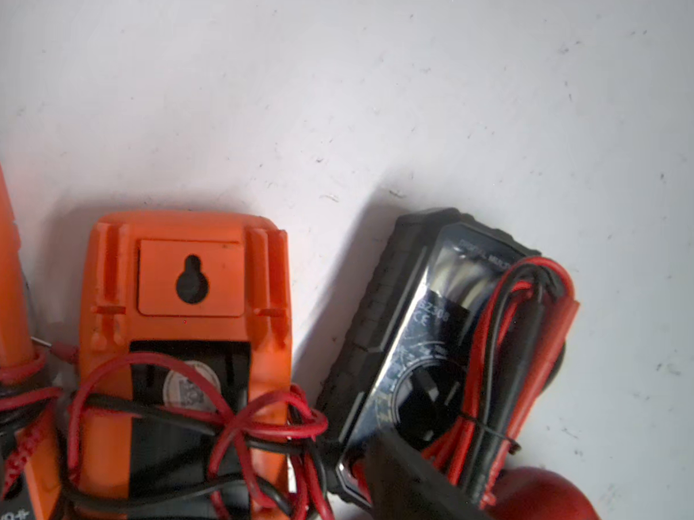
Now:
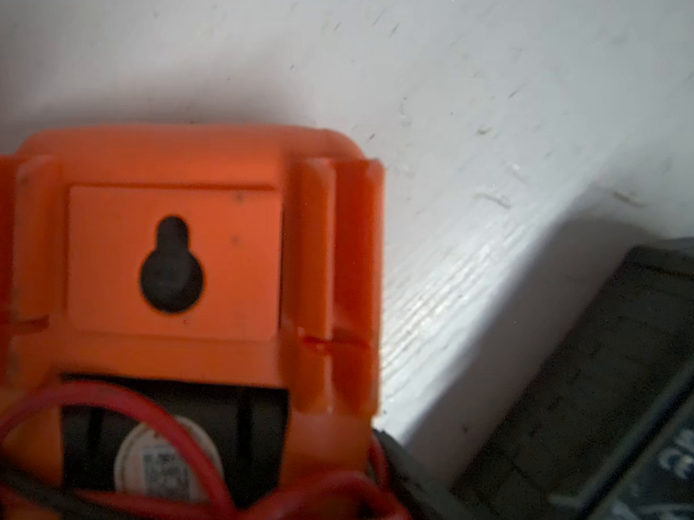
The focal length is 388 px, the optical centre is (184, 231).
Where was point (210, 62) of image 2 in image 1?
[167, 124]
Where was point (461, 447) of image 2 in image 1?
[333, 350]
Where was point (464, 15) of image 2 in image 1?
[301, 101]
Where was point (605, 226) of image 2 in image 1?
[385, 208]
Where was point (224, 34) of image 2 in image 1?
[175, 109]
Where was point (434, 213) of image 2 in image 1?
[299, 206]
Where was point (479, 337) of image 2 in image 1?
[333, 277]
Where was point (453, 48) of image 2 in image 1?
[297, 117]
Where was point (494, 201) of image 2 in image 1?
[329, 198]
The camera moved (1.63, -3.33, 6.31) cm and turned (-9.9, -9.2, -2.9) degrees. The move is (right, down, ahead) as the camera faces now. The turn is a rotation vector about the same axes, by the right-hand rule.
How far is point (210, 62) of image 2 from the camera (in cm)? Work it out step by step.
Match in image 1: (167, 124)
Lens distortion: small, but non-square pixels can throw off triangulation
Depth by eye ≈ 10.5 cm
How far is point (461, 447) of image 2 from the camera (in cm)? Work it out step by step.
Match in image 1: (333, 350)
Lens distortion: small, but non-square pixels can throw off triangulation
Depth by eye ≈ 11.2 cm
